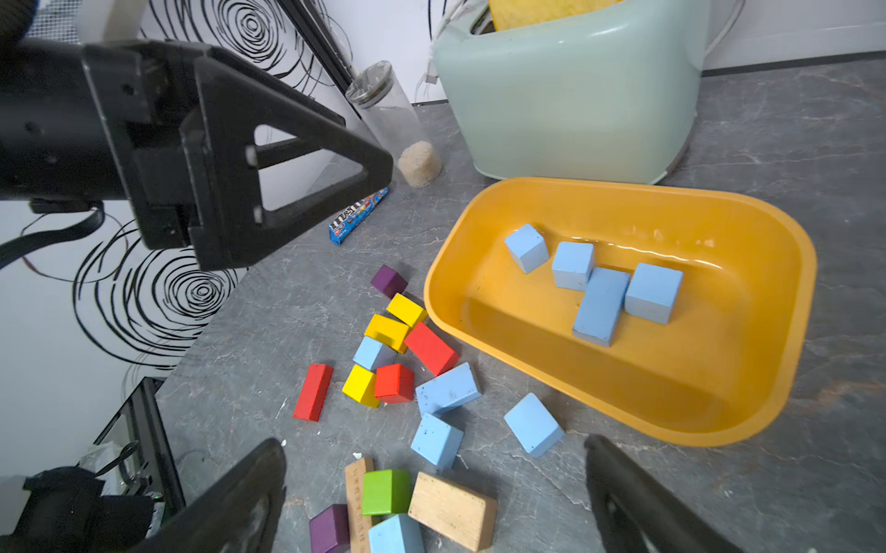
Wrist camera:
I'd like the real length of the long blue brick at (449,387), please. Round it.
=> 6 cm.
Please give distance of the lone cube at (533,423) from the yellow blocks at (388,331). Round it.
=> 19 cm.
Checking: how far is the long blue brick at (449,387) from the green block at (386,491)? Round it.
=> 9 cm.
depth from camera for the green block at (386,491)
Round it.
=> 26 cm.
